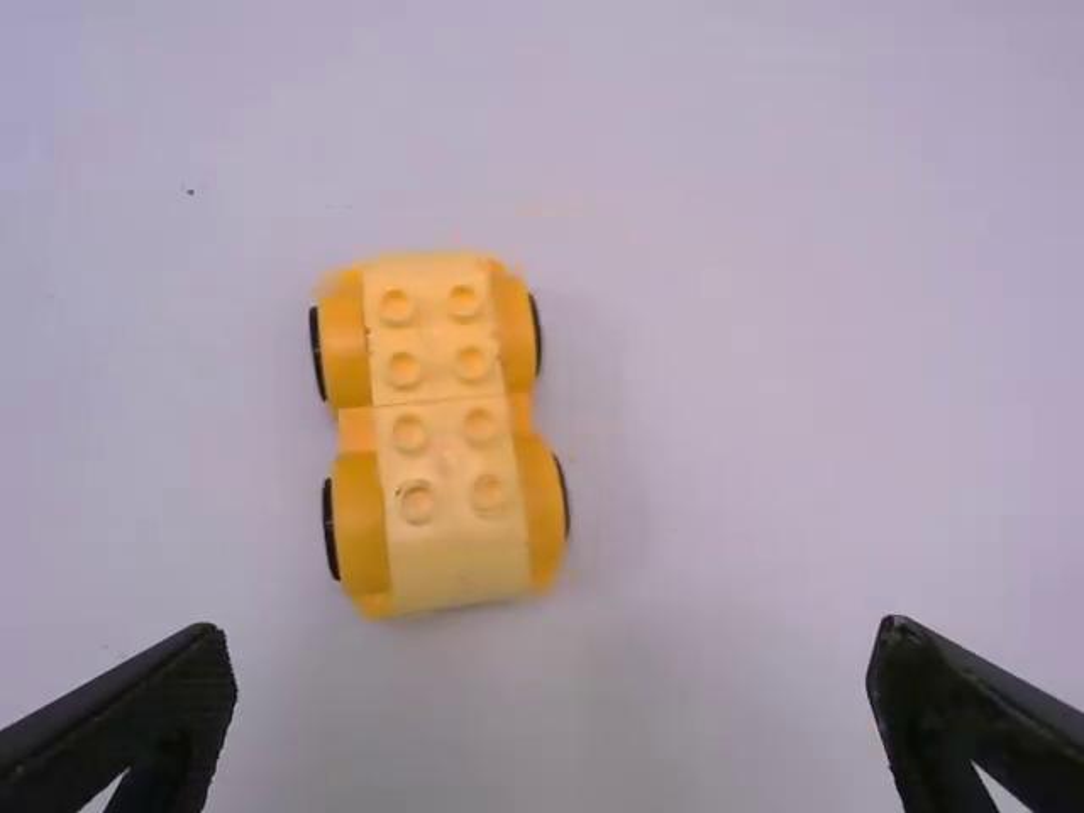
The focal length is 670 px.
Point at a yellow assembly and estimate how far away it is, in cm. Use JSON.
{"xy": [446, 500], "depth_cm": 15.2}
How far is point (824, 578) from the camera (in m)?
0.207
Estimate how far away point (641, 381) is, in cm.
21.3
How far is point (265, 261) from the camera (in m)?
0.201
